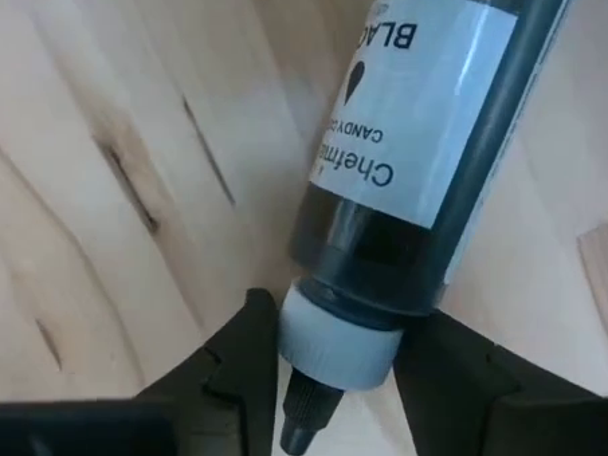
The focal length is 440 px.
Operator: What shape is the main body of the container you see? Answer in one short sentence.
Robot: Its main body is cylindrical.
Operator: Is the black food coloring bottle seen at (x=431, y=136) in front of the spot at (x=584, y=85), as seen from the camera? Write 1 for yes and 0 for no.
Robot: 1
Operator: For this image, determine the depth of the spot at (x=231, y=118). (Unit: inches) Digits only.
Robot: 4.1
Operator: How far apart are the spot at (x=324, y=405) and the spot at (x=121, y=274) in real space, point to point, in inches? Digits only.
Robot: 2.2
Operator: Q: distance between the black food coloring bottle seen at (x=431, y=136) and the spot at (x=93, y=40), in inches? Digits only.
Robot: 3.2
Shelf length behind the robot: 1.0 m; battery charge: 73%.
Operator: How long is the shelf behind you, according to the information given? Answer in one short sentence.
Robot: The shelf behind me is 1.0 m long.
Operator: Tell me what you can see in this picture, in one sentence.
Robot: A dark bottle of Chefmaster candy color with a white collar and a black tip is between the dark fingers of my gripper, over a light wooden surface.
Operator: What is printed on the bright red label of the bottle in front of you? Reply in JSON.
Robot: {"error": "the label is not bright red", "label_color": "white", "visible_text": ["Chefma", "CANDY", "BLAC"]}
